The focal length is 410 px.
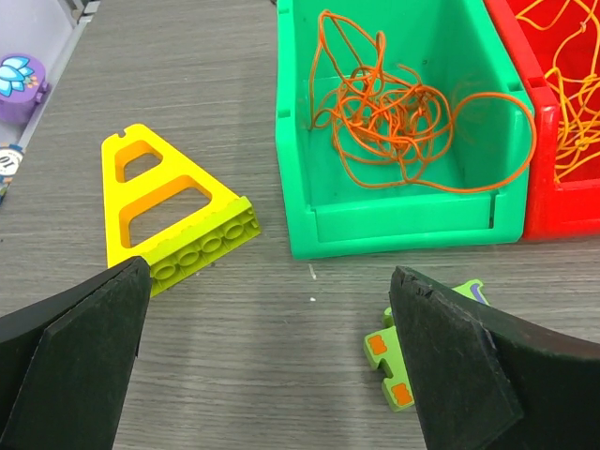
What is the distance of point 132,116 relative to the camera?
1.096 ft

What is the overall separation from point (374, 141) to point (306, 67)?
0.242ft

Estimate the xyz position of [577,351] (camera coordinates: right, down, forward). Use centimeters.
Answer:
(4.8, 2.2, 7.2)

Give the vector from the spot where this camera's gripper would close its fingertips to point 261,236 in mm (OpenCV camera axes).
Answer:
(-14, -11, 113)

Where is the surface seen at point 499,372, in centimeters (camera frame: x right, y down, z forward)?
(3.8, 2.9, 8.0)

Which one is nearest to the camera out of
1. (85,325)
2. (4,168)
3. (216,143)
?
(85,325)

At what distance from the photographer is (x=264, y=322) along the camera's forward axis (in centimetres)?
23.3

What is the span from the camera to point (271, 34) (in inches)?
14.65

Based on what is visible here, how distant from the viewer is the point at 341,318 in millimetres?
230

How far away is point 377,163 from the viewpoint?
0.914ft

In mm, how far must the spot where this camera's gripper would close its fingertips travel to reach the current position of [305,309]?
92

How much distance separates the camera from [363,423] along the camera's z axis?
0.662 ft

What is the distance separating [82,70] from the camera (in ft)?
1.229

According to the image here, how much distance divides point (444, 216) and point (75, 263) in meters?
0.234

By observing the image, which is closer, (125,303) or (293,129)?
(125,303)

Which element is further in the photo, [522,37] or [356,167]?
[356,167]

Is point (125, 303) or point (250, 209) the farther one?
point (250, 209)

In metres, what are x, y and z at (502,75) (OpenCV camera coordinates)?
(0.100, -0.074, 0.205)

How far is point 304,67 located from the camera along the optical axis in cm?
23.9

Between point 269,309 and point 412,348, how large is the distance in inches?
4.81

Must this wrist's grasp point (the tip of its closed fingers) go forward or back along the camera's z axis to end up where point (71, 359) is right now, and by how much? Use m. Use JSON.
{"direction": "back", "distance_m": 0.060}

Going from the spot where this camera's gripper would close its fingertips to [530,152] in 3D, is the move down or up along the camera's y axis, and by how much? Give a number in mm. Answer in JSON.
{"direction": "up", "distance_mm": 53}

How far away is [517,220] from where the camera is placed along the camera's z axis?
21.1cm

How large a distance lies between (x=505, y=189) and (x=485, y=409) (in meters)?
0.149

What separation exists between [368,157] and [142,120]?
188 millimetres

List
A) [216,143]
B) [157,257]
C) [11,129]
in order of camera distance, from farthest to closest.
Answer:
[11,129]
[216,143]
[157,257]

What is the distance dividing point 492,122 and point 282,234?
13.4cm
